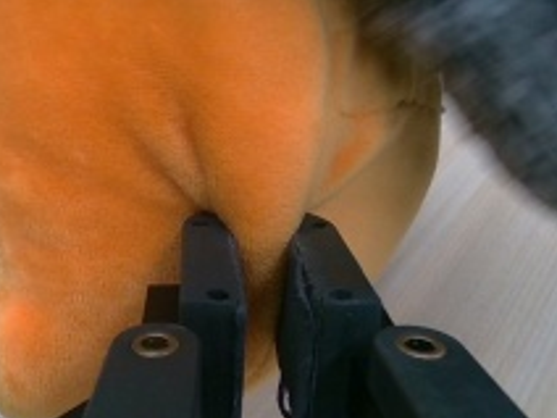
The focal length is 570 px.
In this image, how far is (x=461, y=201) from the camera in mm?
252

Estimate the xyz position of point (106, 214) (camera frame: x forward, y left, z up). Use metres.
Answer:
(0.093, 0.029, -0.001)

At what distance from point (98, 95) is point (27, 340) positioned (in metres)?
0.05

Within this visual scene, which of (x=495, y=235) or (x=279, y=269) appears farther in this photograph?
(x=495, y=235)

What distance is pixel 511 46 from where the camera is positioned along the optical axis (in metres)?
0.10

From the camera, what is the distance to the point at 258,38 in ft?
0.27

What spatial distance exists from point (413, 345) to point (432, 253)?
0.17 meters

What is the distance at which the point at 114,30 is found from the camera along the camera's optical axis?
8.3 cm

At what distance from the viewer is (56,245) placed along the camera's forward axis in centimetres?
9.5

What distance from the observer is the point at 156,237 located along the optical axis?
0.312ft

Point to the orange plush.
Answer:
(122,82)

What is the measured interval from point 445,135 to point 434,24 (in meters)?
0.19

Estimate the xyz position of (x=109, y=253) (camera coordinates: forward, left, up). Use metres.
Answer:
(0.095, 0.029, -0.008)

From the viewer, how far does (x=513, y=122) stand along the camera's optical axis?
104 millimetres

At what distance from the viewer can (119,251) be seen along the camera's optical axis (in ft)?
0.31

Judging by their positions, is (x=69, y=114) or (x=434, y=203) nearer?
(x=69, y=114)

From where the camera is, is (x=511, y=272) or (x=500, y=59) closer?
(x=500, y=59)

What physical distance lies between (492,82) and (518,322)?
139 millimetres
